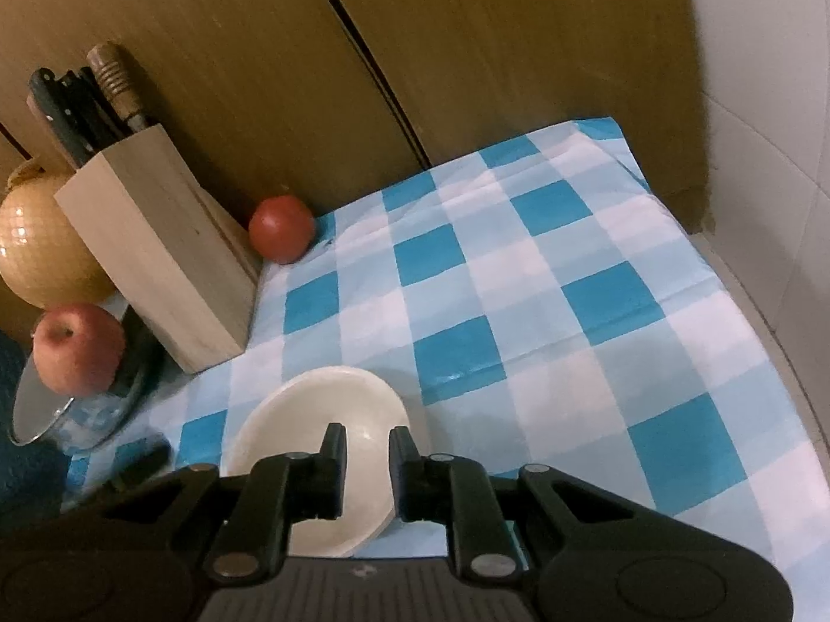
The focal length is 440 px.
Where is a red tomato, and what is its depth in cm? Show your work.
Location: (283, 227)
Opposite edges: (264, 257), (299, 199)
Size in the image = √((299 − 264)² + (257 − 199)²) = 68 px
Physical size ≈ 6.7 cm
Distance from the camera = focal length × physical size / size in the image = 440 × 6.7 / 68 = 43.4 cm
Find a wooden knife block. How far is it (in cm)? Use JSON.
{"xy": [171, 250], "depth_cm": 32.9}
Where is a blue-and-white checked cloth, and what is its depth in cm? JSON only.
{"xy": [541, 314], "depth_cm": 27.4}
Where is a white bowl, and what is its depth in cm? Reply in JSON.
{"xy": [293, 417], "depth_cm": 24.8}
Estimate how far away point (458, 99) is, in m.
0.381
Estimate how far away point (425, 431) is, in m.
0.256
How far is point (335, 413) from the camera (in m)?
0.249
